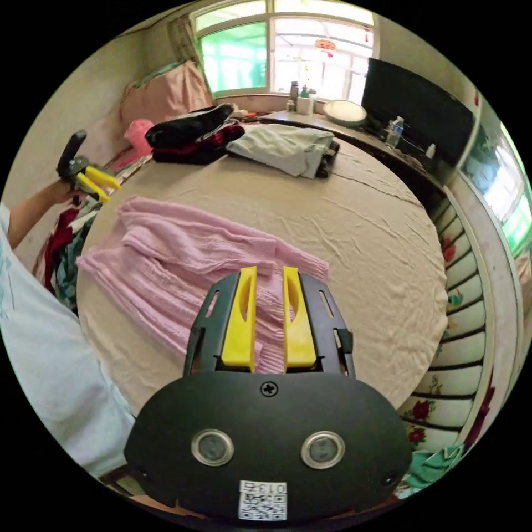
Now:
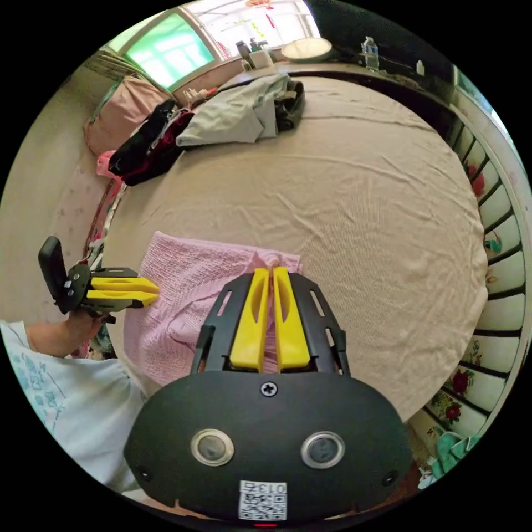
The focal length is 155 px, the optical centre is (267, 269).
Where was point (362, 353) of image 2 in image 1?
[364, 342]
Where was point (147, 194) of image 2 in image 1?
[175, 176]
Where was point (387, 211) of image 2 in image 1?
[381, 251]
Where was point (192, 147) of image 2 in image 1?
[238, 156]
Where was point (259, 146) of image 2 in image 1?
[296, 180]
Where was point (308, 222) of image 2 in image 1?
[333, 245]
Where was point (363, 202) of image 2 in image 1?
[367, 242]
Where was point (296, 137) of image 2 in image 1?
[327, 185]
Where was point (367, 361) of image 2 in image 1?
[368, 350]
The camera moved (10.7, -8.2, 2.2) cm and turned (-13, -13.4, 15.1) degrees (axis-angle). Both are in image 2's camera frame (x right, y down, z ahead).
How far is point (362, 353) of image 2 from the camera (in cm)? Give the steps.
Match in image 1: (364, 342)
Lens distortion: too large to triangulate
Estimated depth ≈ 15.7 cm
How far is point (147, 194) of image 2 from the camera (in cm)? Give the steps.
Match in image 1: (175, 176)
Lens distortion: too large to triangulate
Estimated depth ≈ 38.9 cm
